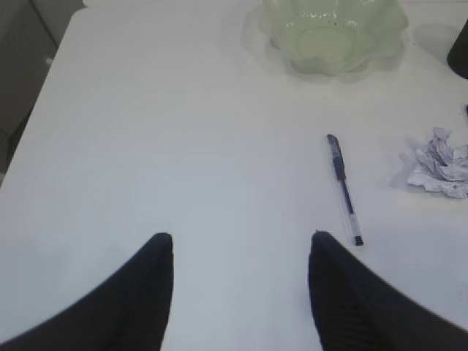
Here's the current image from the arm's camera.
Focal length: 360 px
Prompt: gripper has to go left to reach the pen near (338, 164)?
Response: nope

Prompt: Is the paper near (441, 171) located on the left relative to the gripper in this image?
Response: nope

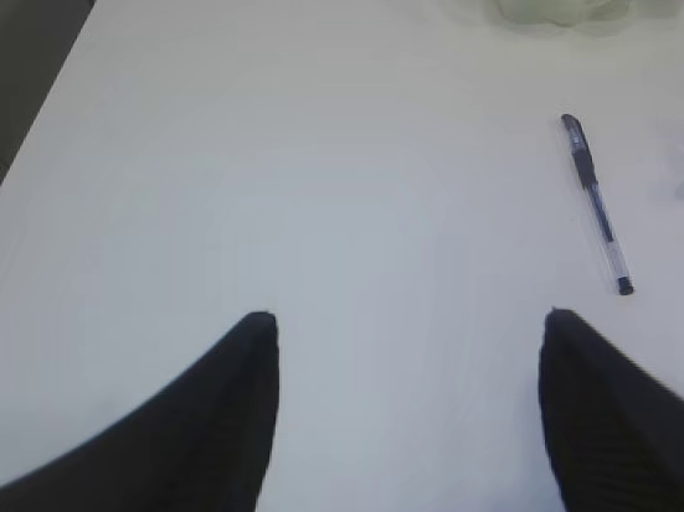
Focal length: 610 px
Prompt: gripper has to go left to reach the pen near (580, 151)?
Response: nope

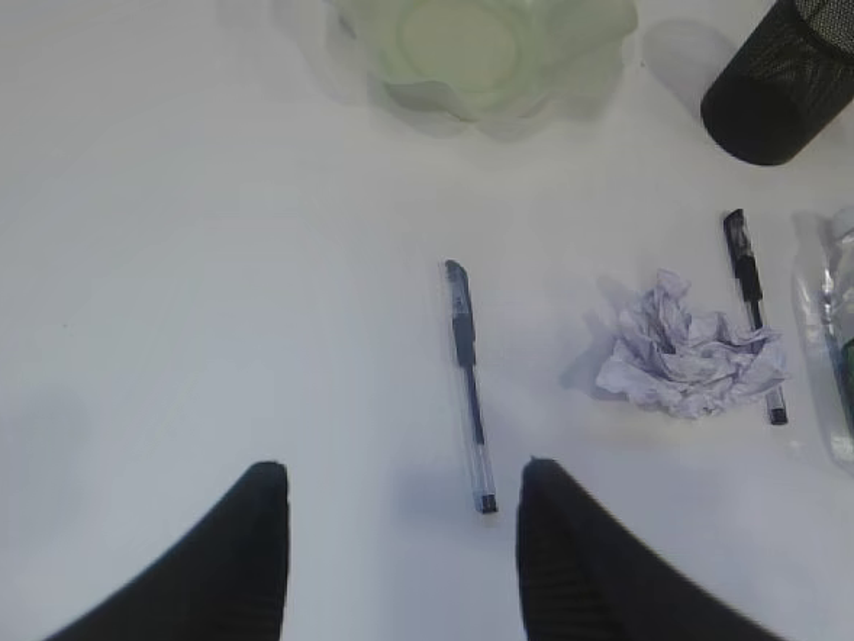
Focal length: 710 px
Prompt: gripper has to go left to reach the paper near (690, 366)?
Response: nope

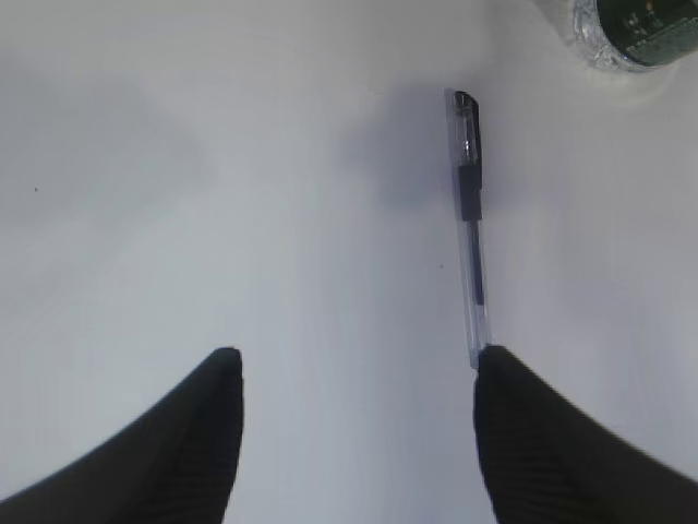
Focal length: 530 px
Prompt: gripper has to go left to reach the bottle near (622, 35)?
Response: nope

